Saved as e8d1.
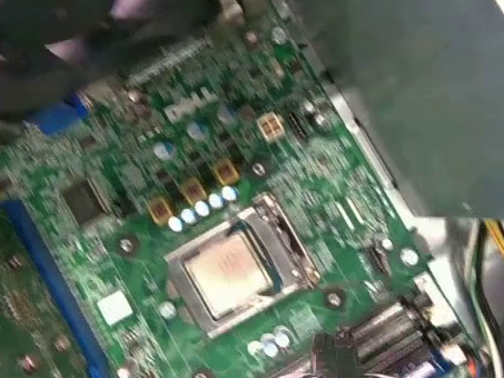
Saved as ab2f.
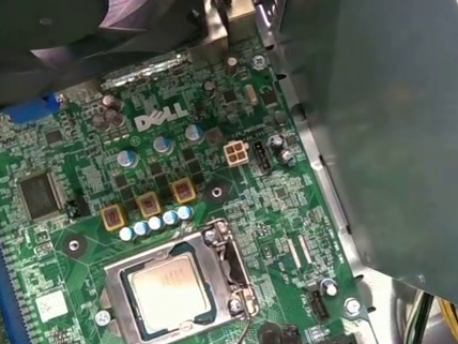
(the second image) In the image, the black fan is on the left.
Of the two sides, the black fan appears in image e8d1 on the left.
